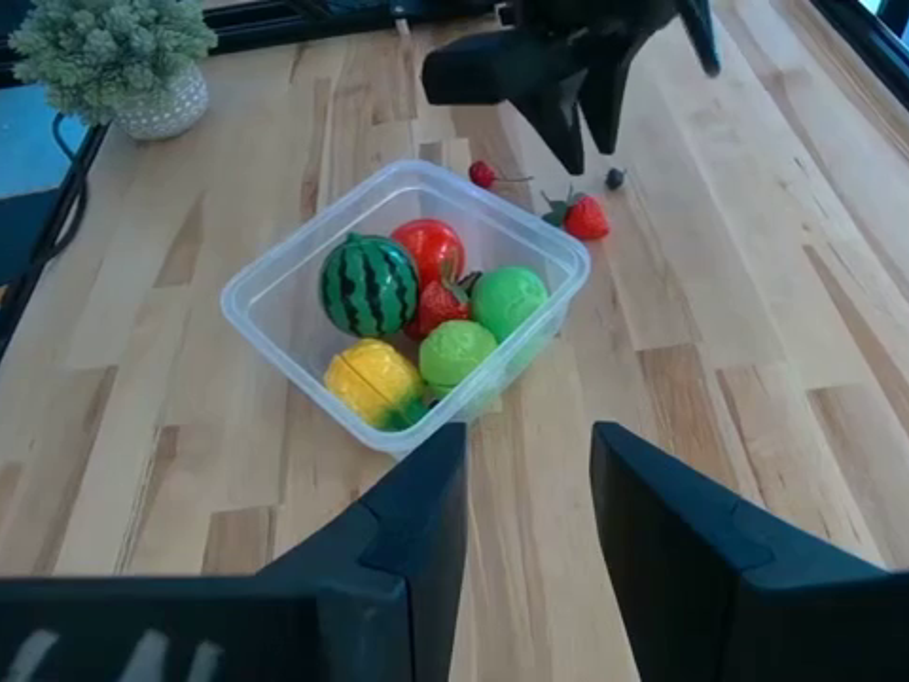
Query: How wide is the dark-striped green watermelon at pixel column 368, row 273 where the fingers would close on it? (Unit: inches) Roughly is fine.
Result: 2 in
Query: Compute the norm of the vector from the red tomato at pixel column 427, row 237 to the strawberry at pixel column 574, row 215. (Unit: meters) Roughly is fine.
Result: 0.12 m
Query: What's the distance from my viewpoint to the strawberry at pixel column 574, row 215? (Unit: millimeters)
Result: 458 mm
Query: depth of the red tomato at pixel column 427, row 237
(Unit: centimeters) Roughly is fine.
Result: 40 cm
